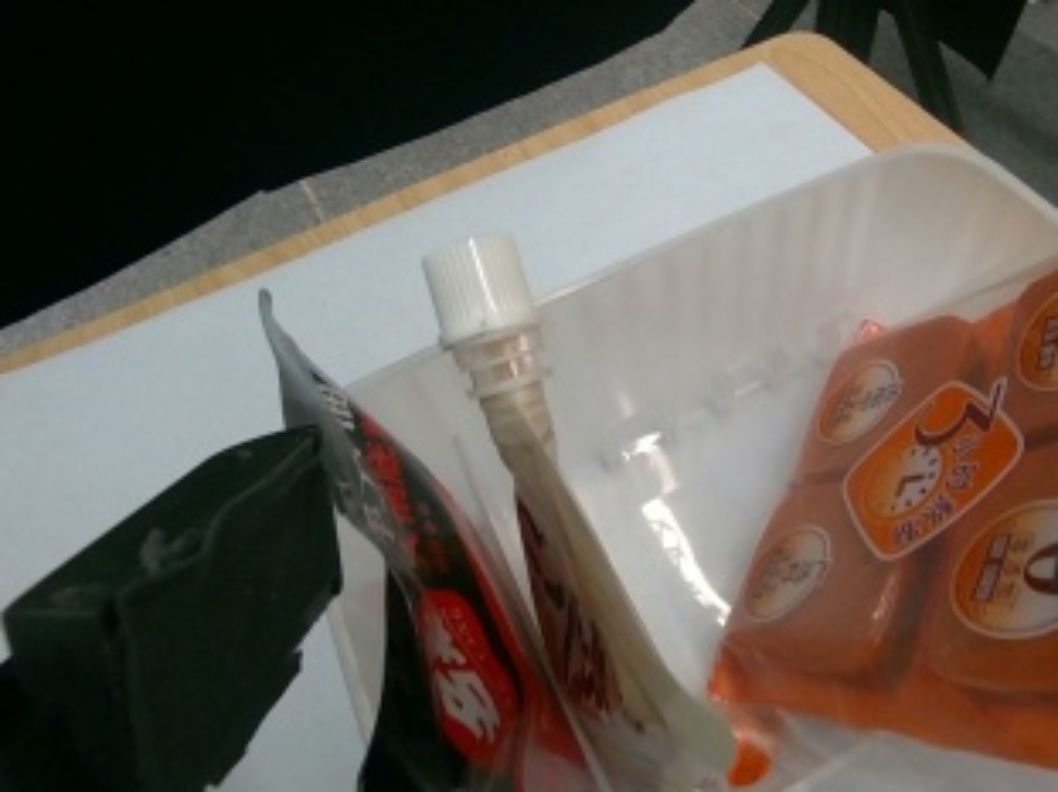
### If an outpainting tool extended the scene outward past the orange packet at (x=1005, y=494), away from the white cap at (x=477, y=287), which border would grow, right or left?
right

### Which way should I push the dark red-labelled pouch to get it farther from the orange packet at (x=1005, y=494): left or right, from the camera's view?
left

